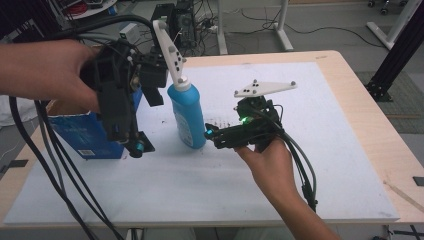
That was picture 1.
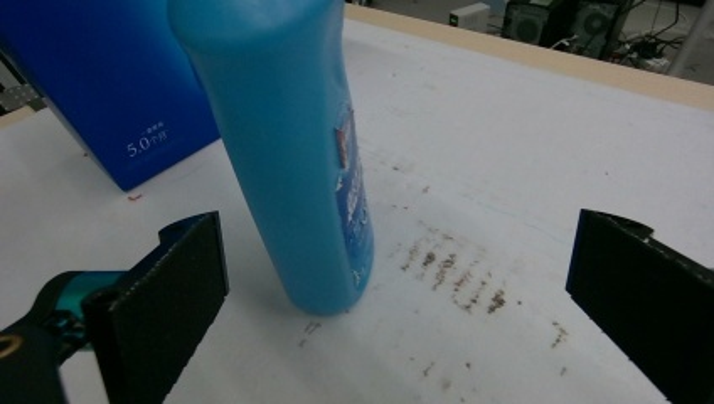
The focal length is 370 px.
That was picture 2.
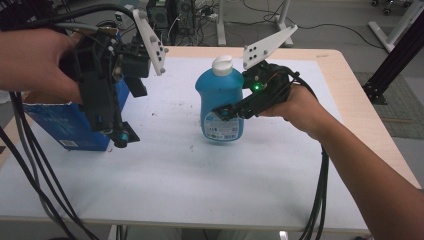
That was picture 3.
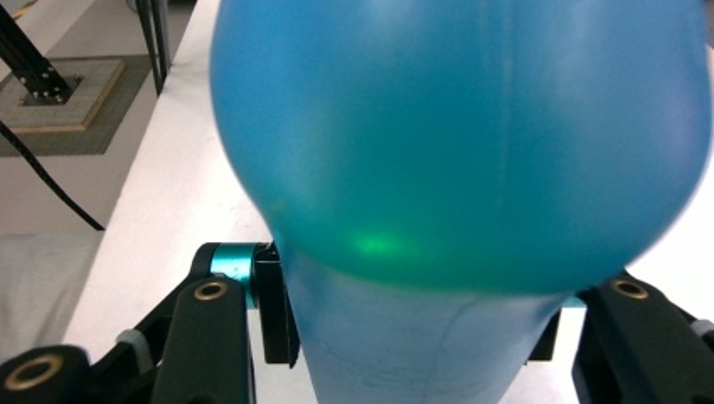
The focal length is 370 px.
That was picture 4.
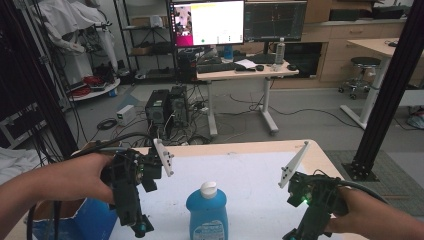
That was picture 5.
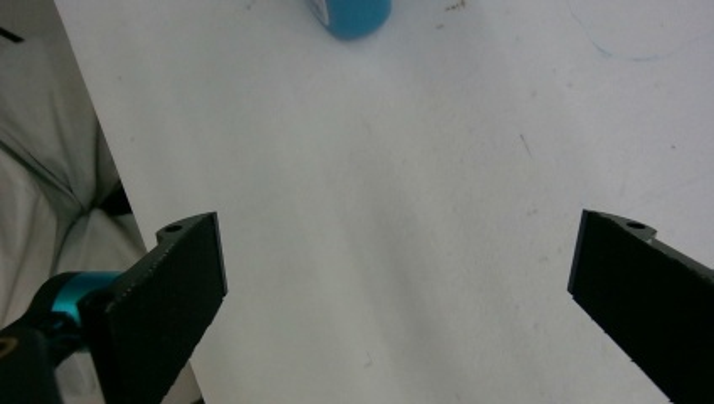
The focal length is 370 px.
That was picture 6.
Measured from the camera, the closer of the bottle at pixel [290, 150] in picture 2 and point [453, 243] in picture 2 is the bottle at pixel [290, 150] in picture 2.
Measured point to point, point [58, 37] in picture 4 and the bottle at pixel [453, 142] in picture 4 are 226.0 centimeters apart.
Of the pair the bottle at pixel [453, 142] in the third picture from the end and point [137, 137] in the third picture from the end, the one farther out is point [137, 137] in the third picture from the end.
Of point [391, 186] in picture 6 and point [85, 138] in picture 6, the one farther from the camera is point [85, 138] in picture 6.
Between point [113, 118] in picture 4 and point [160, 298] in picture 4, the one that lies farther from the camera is point [113, 118] in picture 4.
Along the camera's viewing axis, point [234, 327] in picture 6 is 22.1 centimeters out.
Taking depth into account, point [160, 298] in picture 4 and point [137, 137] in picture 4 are 126.3 centimeters apart.
